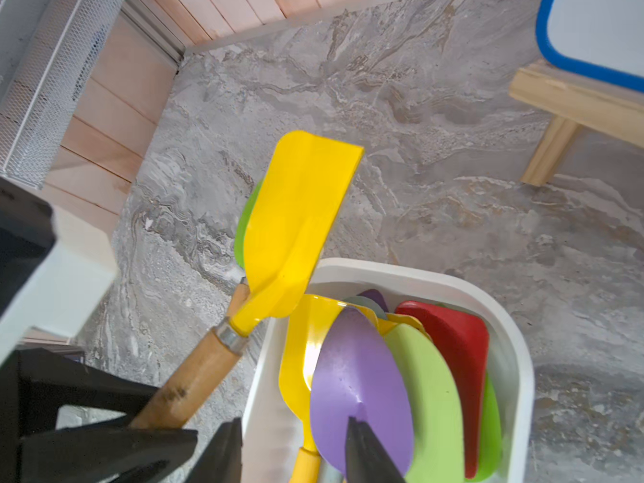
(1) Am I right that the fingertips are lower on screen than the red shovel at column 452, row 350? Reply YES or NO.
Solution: YES
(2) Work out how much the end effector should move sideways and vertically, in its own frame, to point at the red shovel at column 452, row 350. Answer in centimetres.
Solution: Right 9.8 cm, down 5.5 cm
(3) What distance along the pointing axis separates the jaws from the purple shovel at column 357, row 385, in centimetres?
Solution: 7.1 cm
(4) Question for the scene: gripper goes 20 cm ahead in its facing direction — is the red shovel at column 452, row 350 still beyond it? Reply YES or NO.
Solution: NO
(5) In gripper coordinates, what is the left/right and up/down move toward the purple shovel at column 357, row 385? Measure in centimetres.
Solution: Right 3.4 cm, down 5.6 cm
